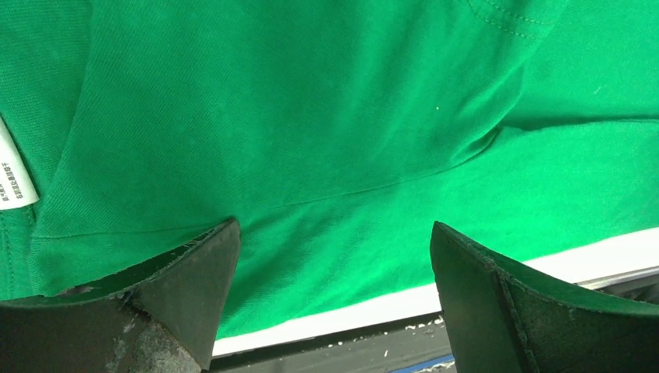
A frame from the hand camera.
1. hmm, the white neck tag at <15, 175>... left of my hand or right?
left
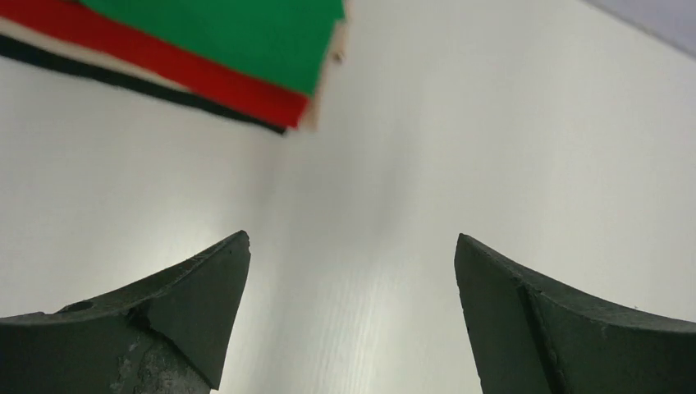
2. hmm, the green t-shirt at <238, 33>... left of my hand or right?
left
